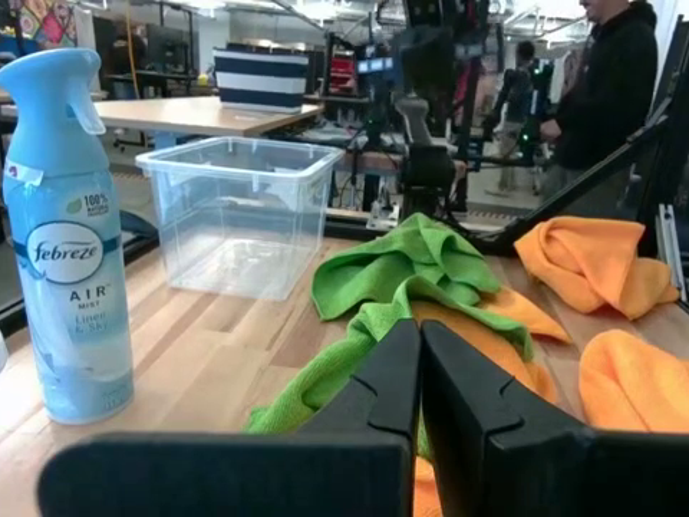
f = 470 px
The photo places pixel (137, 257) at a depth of 0.636 metres.
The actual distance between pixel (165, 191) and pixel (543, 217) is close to 0.531 metres.
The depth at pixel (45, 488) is 0.036 metres.
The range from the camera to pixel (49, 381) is 0.328 metres.
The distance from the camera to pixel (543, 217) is 0.697 metres.
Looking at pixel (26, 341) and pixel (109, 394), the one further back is pixel (26, 341).
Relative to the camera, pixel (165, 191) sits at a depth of 0.501 metres.
